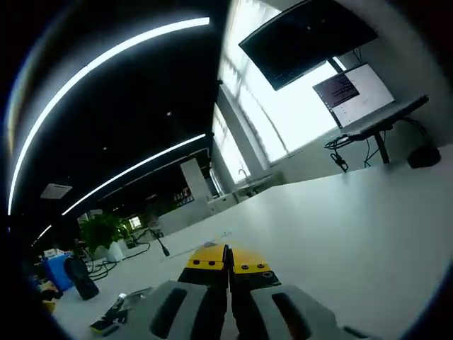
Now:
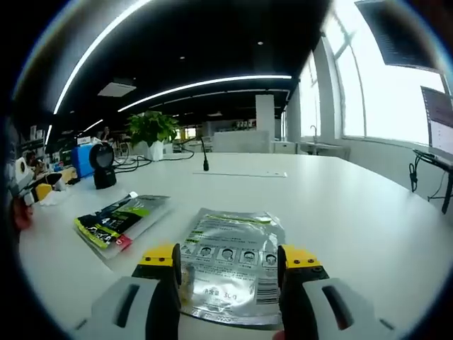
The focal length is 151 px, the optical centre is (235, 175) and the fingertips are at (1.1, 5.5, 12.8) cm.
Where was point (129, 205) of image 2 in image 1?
[127, 304]
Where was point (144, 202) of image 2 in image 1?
[138, 297]
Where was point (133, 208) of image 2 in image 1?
[132, 305]
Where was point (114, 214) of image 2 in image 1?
[119, 314]
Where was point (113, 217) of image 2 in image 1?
[120, 316]
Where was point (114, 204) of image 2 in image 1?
[112, 307]
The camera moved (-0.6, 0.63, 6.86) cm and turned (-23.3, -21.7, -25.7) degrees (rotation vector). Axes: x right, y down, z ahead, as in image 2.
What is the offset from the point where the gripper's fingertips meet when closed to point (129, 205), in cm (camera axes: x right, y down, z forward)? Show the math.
Same point in image 1: (127, 304)
Lens distortion: too large to triangulate
Estimated depth ≈ 19.8 cm
Right of the camera ≈ -17.3 cm
Down from the camera ≈ 5.0 cm
Offset = (right, down, depth) − fingertips = (-17.3, 5.0, 19.8) − (1.1, 5.5, 12.8) = (-18.4, -0.5, 7.0) cm
Between the fingers? no
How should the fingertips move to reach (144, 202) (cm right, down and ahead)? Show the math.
Same point in image 1: (138, 297)
Lens distortion: too large to triangulate
Estimated depth ≈ 21.4 cm
Right of the camera ≈ -15.0 cm
Down from the camera ≈ 4.5 cm
Offset = (right, down, depth) − fingertips = (-15.0, 4.5, 21.4) − (1.1, 5.5, 12.8) = (-16.1, -1.0, 8.6) cm
Between the fingers? no
